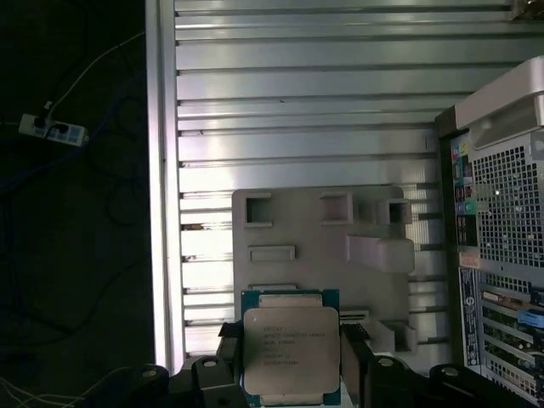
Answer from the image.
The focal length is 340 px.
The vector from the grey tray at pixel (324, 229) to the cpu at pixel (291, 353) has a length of 29 centimetres.
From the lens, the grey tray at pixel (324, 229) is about 42 centimetres away.
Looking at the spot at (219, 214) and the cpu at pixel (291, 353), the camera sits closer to the cpu at pixel (291, 353).
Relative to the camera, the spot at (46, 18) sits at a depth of 126 centimetres.
